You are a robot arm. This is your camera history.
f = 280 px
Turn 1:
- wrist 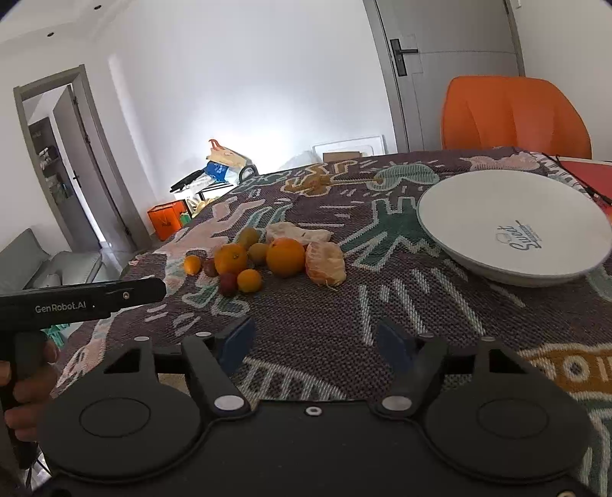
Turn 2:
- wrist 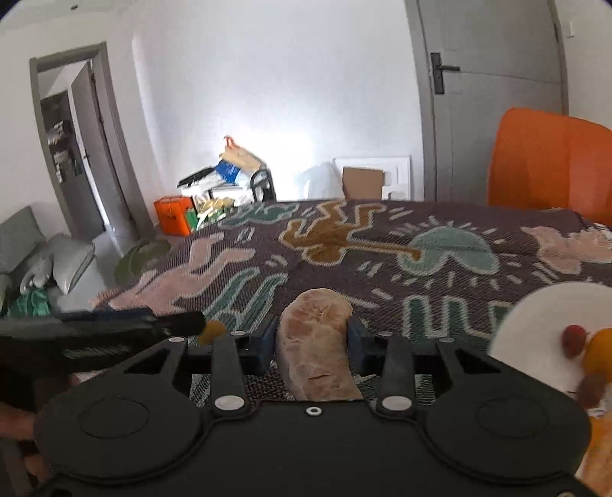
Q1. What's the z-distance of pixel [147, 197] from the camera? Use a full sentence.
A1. From where the picture was taken, pixel [147, 197] is about 2.36 meters away.

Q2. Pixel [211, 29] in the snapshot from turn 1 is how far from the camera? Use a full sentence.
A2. In camera coordinates, pixel [211, 29] in the snapshot from turn 1 has a depth of 1.45 meters.

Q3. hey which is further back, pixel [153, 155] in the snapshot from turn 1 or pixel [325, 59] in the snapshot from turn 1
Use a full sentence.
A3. Out of pixel [153, 155] in the snapshot from turn 1 and pixel [325, 59] in the snapshot from turn 1, the one further from the camera is pixel [153, 155] in the snapshot from turn 1.

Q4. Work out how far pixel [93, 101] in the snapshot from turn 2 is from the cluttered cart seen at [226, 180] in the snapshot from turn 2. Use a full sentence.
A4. Between pixel [93, 101] in the snapshot from turn 2 and the cluttered cart seen at [226, 180] in the snapshot from turn 2, the distance is 1.76 meters.

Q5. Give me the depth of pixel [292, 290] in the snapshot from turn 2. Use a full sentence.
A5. Relative to the camera, pixel [292, 290] in the snapshot from turn 2 sits at a depth of 0.28 meters.

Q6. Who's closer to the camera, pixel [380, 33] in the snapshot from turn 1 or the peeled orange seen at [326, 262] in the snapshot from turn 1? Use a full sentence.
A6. Weighing pixel [380, 33] in the snapshot from turn 1 against the peeled orange seen at [326, 262] in the snapshot from turn 1 for camera distance, the nearer is the peeled orange seen at [326, 262] in the snapshot from turn 1.

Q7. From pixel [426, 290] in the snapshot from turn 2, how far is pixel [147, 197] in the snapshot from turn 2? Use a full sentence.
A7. In the real scene, pixel [426, 290] in the snapshot from turn 2 and pixel [147, 197] in the snapshot from turn 2 are separated by 2.76 meters, point to point.

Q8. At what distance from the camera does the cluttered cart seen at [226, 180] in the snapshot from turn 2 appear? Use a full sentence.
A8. The estimated depth of the cluttered cart seen at [226, 180] in the snapshot from turn 2 from the camera is 1.77 meters.

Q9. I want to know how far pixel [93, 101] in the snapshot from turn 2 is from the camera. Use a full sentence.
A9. By my estimate, pixel [93, 101] in the snapshot from turn 2 is 1.78 meters from the camera.

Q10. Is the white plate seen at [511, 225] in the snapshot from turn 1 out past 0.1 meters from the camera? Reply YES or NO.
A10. YES

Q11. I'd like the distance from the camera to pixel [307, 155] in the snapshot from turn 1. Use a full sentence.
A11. The camera is separated from pixel [307, 155] in the snapshot from turn 1 by 1.73 meters.

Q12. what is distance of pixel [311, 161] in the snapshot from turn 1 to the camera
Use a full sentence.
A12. By my estimate, pixel [311, 161] in the snapshot from turn 1 is 1.72 meters from the camera.

